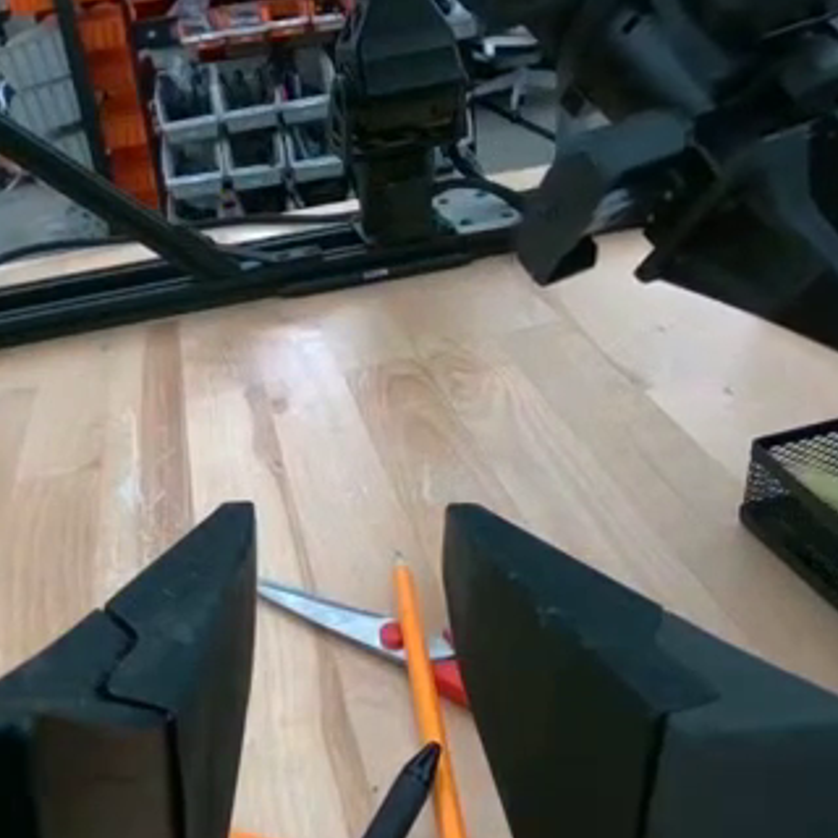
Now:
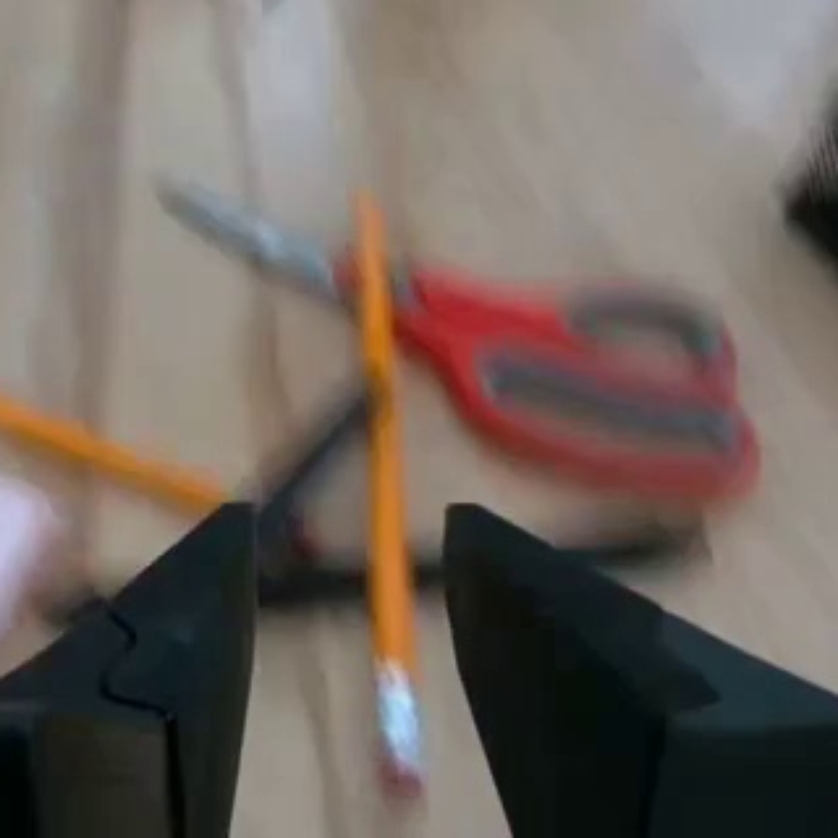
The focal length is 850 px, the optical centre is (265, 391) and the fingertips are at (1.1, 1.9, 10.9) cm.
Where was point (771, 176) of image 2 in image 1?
[730, 502]
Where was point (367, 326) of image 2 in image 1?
[417, 687]
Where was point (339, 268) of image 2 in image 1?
[384, 632]
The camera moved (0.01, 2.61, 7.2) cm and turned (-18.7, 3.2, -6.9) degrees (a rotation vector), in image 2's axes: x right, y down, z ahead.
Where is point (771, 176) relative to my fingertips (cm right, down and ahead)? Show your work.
Match in image 1: (730, 502)
Lens distortion: small
Corrected for the turn = (730, 502) rotated by (18.7, -3.2, 6.9) degrees = (671, 275)
Parallax in x = 671 - 771 = -100 px
Pixels from centre = 671 - 265 = 406 px
Depth = (focal length * move right - pixels from centre * move ahead) / parallax = (850 * 0.01 - 406 * 7.2) / (-100) = (8.5 - 2923.2) / (-100) = -2914.7 / (-100) = 29.1 cm
Right of the camera ≈ 17.5 cm
Down from the camera ≈ -7.4 cm
From the fingertips = (right, down, depth) - fingertips = (17.5, -7.4, 29.1) - (1.1, 1.9, 10.9) = (16.4, -9.3, 18.2) cm
Would closing now pinch that exact spot? no
